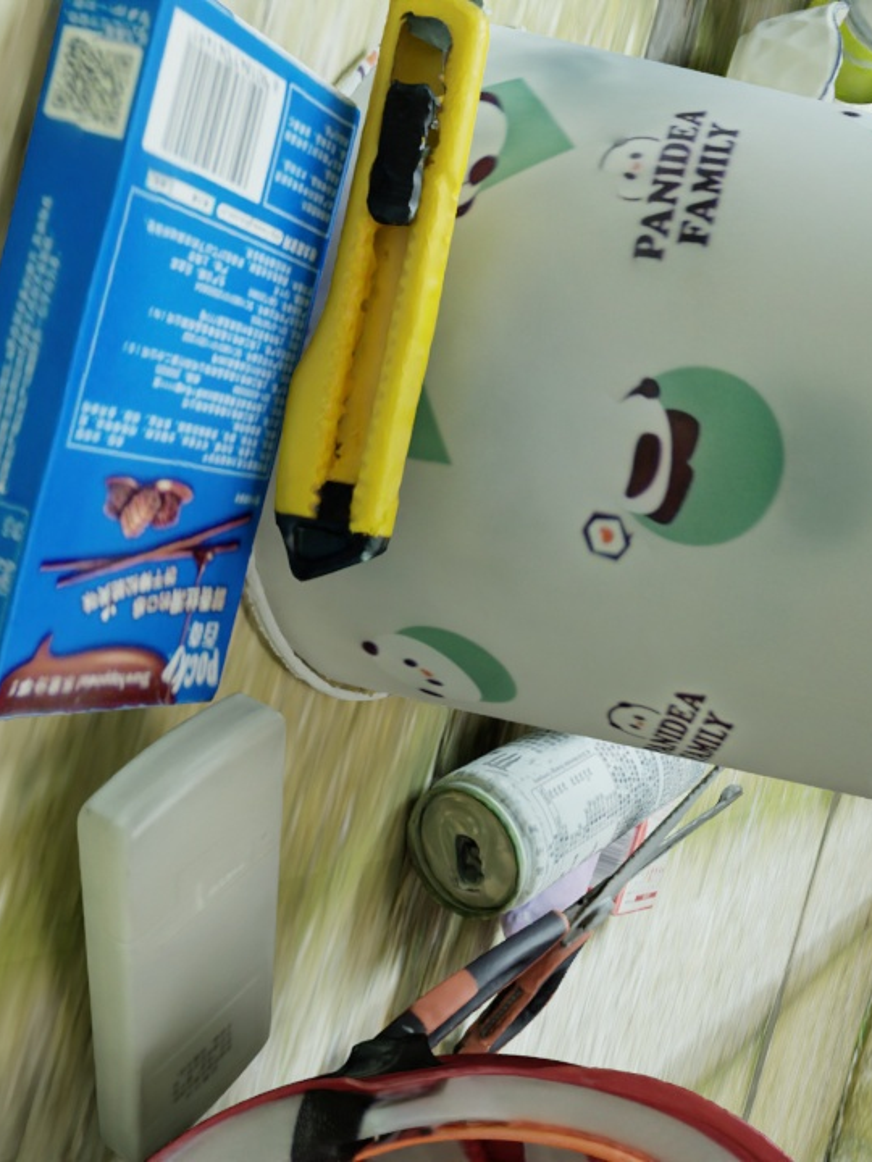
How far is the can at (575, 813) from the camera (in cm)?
61.7
